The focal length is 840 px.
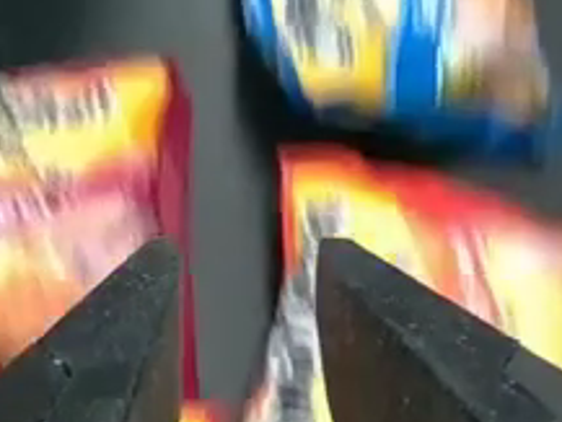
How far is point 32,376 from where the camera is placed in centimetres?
6.8

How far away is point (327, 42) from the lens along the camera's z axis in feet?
0.966

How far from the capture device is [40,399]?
0.211 feet

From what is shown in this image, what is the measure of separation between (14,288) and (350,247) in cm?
15.4

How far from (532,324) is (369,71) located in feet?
0.332

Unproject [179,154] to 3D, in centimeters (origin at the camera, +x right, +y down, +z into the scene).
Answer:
(-3.6, -2.0, 28.9)

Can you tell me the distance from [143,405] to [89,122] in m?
0.203

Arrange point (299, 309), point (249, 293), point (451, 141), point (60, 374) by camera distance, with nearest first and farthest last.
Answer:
1. point (60, 374)
2. point (299, 309)
3. point (249, 293)
4. point (451, 141)

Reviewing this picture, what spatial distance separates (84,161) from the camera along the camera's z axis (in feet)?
0.835

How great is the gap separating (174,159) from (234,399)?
0.079 metres

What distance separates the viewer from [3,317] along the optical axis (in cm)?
23.2

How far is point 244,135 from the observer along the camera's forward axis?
12.36 inches

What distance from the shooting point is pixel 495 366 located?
0.246ft

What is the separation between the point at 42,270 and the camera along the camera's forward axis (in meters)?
0.237

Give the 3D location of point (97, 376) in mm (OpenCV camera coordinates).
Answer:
(-15, 13, 69)

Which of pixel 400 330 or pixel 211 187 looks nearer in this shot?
pixel 400 330

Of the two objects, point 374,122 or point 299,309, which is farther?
point 374,122

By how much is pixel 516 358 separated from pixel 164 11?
0.285 meters

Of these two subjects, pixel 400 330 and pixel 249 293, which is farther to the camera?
pixel 249 293

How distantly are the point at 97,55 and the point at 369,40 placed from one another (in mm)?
106

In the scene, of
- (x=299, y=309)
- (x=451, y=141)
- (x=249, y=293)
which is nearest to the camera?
(x=299, y=309)

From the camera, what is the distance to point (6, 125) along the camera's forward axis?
25.5 cm

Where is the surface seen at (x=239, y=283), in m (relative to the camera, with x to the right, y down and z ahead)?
(-0.015, 0.024, 0.287)
